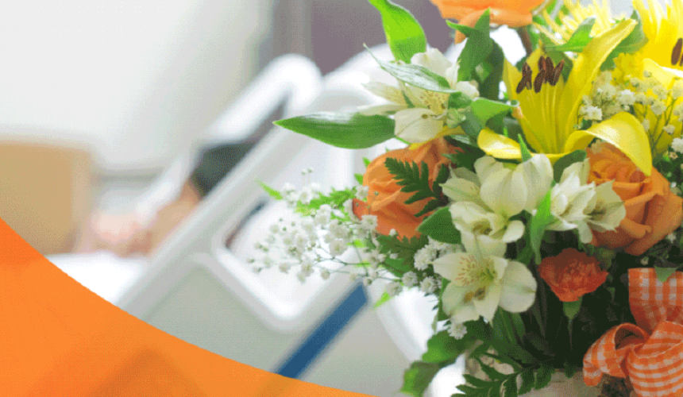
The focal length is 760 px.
Q1. Would a ruler show the white alstroemeria flower located at <419, 101> as wider than 1 in?
A1. yes

Q2. What would you say the width of the green foliage located at <342, 128> is? Give it in inches.
A2. approx. 0.9 in

